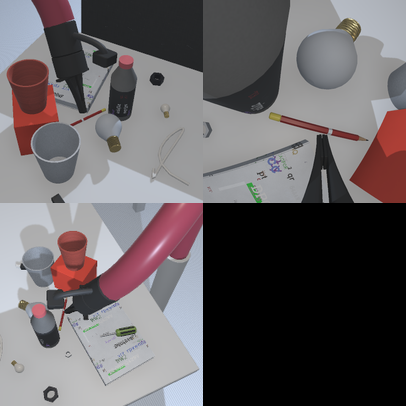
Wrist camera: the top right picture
The distance from the camera to the bulb seen at (329, 55) is 103 mm.
The distance between the lens and the bottle seen at (215, 47) is 24 mm.
Point (359, 103) sits deeper in the scene than point (233, 140), by 34 mm.
Measured from the camera, the pencil seen at (314, 127) is 143 mm away.
Looking through the camera, point (260, 115) is about 140 mm away.
Looking through the camera, point (358, 140) is about 153 mm away.
